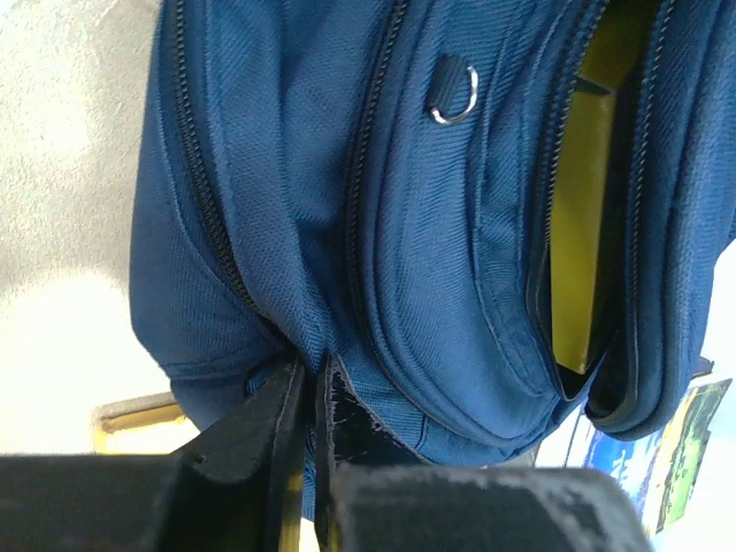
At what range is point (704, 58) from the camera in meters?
0.12

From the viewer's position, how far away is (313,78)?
0.415ft

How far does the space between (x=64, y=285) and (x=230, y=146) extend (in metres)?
0.10

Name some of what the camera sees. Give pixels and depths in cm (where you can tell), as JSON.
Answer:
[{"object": "student bag", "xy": [306, 173], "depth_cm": 13.1}, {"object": "small metal D-ring", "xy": [454, 93]}, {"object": "yellow book", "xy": [582, 207]}]

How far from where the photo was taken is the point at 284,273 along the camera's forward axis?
12.1cm

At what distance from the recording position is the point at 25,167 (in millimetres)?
153

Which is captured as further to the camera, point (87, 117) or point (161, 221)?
point (87, 117)

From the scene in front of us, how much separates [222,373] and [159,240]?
4.2 centimetres

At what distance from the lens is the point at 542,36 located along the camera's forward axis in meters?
0.13

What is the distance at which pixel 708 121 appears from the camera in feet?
0.42

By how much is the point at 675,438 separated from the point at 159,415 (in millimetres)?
412

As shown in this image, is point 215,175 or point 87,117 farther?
point 87,117

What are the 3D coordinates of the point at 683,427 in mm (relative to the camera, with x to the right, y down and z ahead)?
(262, 126, 423)

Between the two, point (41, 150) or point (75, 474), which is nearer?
point (75, 474)

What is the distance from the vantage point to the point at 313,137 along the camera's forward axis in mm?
129

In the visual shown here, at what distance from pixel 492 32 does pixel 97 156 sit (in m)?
0.13

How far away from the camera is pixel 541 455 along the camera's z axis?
343 millimetres

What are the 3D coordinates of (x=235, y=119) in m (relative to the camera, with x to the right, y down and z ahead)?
(-0.032, -0.038, 0.118)
